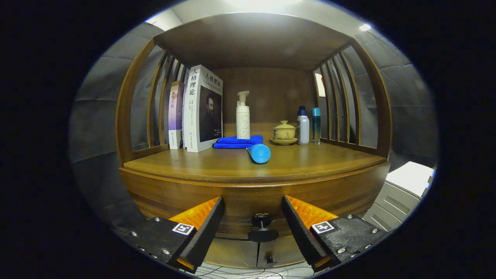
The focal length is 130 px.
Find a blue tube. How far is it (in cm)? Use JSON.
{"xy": [259, 152], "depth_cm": 19.7}
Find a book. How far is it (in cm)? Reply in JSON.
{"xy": [203, 108], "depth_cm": 30.5}
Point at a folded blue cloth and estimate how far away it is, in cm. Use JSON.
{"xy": [236, 142], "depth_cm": 34.5}
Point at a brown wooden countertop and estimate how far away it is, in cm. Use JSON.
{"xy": [310, 161], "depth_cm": 20.2}
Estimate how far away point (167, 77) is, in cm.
26.1
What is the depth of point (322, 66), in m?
0.337
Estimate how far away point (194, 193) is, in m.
0.142
